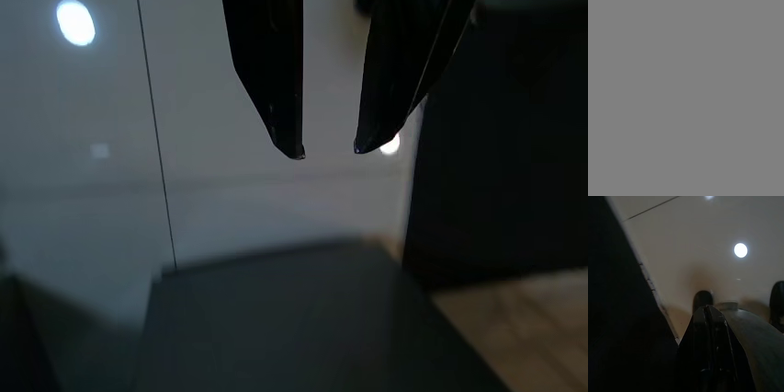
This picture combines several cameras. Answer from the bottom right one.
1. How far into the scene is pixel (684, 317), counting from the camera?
The depth is 624 mm.
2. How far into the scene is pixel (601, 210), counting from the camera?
The depth is 578 mm.
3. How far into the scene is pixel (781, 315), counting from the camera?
The depth is 584 mm.
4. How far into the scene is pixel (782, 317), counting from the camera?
The depth is 573 mm.
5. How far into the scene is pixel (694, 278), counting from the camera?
The depth is 616 mm.
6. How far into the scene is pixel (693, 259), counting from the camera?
The depth is 611 mm.
